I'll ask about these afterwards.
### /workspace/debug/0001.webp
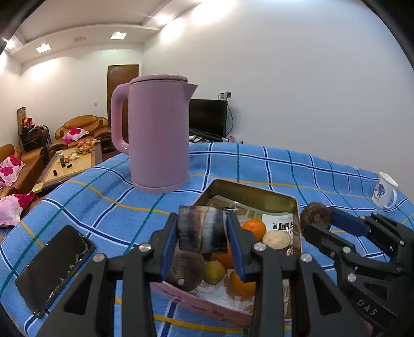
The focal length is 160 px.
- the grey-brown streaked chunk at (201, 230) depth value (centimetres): 10.3
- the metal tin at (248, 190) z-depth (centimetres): 25.9
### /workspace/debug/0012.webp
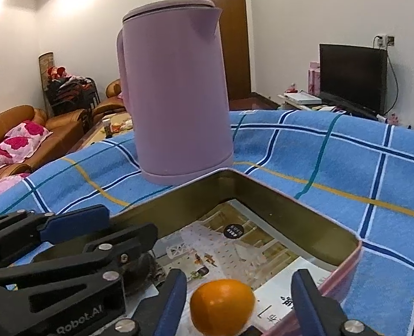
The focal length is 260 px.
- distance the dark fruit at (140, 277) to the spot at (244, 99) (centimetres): 442.8
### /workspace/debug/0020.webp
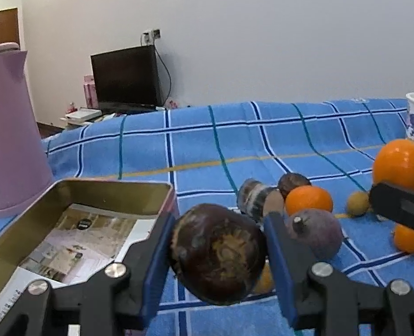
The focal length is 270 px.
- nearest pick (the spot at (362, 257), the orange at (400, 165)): orange at (400, 165)
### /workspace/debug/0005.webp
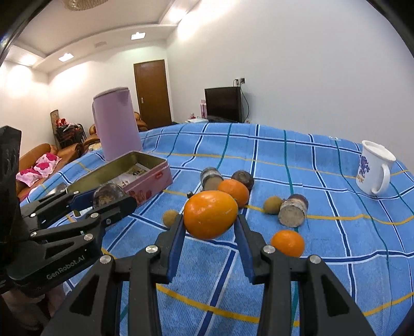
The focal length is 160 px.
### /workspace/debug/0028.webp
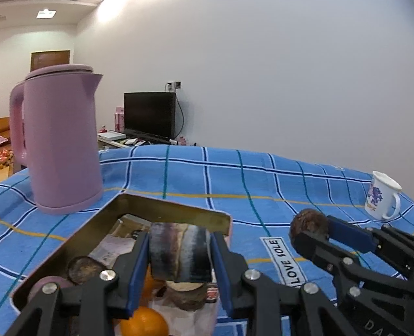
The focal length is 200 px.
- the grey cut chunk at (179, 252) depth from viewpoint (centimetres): 9.9
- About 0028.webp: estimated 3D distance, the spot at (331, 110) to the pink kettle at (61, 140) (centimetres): 144.8
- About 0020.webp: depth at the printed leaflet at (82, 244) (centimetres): 25.0
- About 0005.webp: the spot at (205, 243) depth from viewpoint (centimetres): 18.1
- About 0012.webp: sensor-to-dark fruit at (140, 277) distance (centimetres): 17.4
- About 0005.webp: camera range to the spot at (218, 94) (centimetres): 190.0
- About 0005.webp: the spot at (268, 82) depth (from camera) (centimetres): 132.9
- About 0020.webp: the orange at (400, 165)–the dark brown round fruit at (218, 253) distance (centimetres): 10.1
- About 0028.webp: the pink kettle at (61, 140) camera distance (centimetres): 22.5
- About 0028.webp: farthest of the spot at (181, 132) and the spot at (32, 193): spot at (181, 132)
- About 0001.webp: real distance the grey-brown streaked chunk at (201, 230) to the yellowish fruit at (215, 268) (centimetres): 7.4
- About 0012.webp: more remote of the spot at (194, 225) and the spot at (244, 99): spot at (244, 99)
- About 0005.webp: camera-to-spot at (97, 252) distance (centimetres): 7.7
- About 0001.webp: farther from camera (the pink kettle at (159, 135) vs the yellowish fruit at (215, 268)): pink kettle
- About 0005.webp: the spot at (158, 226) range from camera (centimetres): 21.1
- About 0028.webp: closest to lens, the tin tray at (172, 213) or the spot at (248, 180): tin tray at (172, 213)
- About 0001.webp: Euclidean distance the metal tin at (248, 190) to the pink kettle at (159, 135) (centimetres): 18.3
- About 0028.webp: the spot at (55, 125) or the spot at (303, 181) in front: spot at (55, 125)
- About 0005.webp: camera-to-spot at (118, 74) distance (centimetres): 301.8
